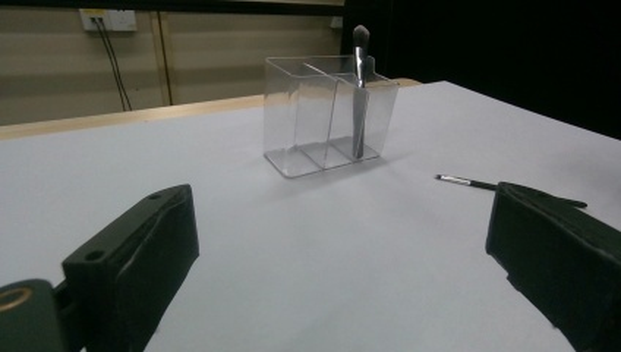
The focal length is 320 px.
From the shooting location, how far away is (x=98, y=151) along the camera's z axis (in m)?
0.317

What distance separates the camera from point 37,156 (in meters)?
0.300

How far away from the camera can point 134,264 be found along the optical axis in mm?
63

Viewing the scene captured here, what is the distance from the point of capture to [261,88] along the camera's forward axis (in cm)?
168.2

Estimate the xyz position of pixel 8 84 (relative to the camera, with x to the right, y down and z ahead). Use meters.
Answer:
(-1.022, -0.310, 1.067)

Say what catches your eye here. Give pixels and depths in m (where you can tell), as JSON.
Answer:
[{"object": "thin black pencil-like brush", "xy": [467, 182], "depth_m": 0.335}, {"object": "dark brush", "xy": [358, 88], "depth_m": 0.295}, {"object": "clear plastic organiser", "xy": [308, 110]}]

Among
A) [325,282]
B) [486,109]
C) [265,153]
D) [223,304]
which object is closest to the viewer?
[223,304]

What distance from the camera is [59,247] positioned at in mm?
213

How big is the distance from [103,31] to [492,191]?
1.370 meters

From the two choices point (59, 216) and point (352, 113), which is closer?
point (59, 216)

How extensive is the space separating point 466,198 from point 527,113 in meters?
0.360

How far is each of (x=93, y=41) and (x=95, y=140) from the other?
1.090 m

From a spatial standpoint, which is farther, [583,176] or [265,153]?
[583,176]

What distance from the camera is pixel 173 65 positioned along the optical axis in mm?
1371

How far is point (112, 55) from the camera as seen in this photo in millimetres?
1200

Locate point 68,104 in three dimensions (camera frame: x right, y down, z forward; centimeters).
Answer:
(-92.0, -27.0, 119.4)

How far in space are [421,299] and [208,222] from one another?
0.537 ft

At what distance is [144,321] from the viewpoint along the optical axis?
0.066m
